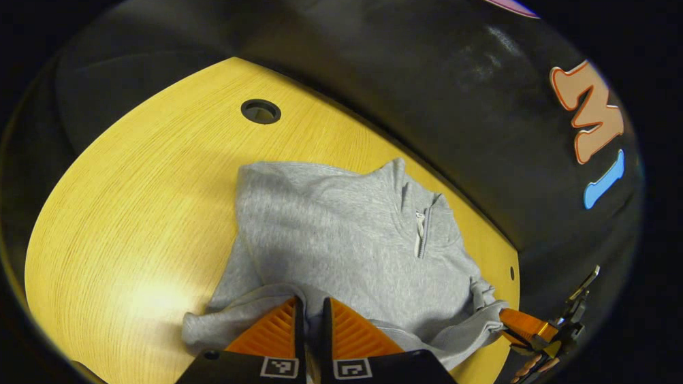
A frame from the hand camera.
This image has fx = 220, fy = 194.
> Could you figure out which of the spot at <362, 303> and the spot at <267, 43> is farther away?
The spot at <267, 43>
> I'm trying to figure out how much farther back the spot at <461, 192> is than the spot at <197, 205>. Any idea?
Approximately 30.6 cm
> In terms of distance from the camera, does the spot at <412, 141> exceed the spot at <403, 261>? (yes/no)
Yes
